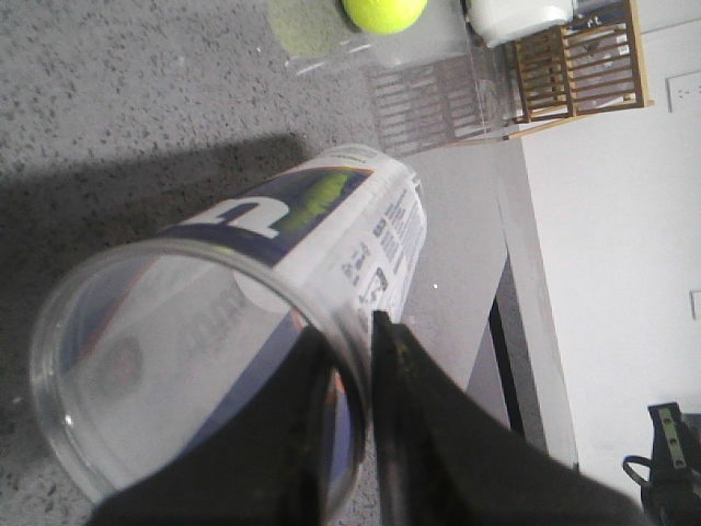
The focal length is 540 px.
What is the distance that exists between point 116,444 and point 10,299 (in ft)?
0.163

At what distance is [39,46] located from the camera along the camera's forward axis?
171 mm

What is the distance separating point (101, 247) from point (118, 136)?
4.2 cm

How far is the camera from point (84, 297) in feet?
0.450

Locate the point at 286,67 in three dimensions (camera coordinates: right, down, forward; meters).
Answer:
(-0.038, -0.100, 0.315)

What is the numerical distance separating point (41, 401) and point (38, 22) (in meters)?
0.117

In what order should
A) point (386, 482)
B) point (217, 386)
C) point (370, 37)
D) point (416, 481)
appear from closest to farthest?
point (416, 481)
point (386, 482)
point (217, 386)
point (370, 37)

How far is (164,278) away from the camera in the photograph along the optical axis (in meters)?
0.168

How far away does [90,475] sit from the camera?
0.137 metres

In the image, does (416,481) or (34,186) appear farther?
(34,186)

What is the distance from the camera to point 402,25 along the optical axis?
0.407 meters

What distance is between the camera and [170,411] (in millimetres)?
159

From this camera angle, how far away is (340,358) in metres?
0.111

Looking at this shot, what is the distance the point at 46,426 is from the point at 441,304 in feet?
1.422

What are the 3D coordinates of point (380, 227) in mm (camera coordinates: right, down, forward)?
(10, -4, 177)

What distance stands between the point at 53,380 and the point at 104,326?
1.8 centimetres

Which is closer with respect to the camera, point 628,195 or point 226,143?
point 226,143

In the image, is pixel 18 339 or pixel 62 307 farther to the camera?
pixel 18 339

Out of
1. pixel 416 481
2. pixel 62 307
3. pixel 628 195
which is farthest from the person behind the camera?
pixel 628 195

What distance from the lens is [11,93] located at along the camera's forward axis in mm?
160

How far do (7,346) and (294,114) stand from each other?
205mm

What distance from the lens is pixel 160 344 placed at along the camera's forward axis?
167mm

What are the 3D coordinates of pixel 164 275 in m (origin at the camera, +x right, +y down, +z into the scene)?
(-0.058, 0.011, 0.167)
